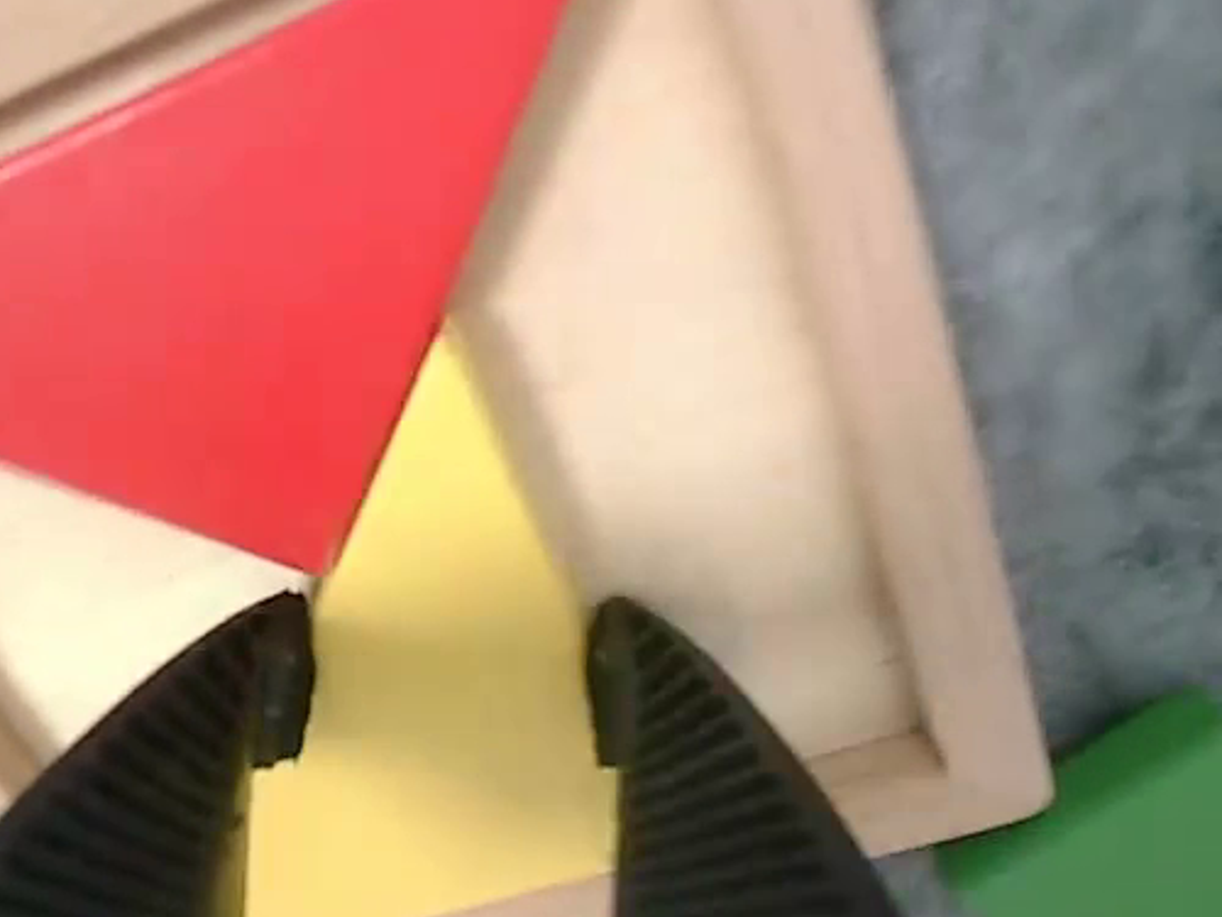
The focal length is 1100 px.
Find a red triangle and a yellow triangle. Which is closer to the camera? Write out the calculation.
Red triangle: at (172, 311), depth ≈ 10.2 cm
Yellow triangle: at (448, 788), depth ≈ 12.9 cm
Compare the depths: 10.2 < 12.9
Closer to the camera: red triangle
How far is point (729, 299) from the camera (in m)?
0.106
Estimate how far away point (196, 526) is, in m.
0.114
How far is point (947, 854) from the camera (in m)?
0.133
